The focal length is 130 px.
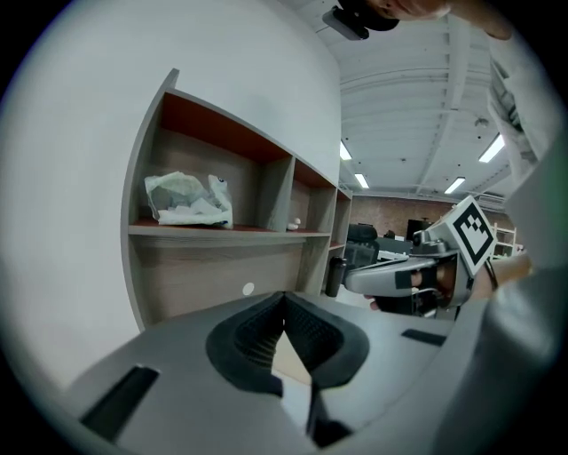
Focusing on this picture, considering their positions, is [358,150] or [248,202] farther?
[358,150]

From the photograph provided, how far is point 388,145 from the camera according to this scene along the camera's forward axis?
204.7cm

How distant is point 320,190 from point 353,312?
59.3 centimetres

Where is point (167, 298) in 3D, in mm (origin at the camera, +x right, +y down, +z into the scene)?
(-293, 180, 251)

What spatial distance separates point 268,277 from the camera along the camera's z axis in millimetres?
508

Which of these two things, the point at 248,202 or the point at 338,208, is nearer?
the point at 248,202

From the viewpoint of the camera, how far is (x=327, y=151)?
71.9cm

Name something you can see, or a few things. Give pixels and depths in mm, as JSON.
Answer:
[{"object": "crumpled plastic bag", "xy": [188, 197], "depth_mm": 189}]

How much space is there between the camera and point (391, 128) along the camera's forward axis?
1592mm

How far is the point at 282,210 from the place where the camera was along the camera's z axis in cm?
33.9

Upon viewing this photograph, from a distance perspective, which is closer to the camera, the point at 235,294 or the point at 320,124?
the point at 235,294

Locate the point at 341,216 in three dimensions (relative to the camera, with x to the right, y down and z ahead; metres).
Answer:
(0.348, -0.064, 0.772)

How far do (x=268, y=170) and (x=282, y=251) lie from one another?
1.042 feet

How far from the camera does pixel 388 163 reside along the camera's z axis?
8.762 feet

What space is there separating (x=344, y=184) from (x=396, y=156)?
7.514 ft

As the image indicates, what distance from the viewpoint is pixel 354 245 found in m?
1.225

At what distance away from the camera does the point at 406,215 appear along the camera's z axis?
3706 millimetres

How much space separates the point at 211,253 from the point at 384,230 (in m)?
5.495
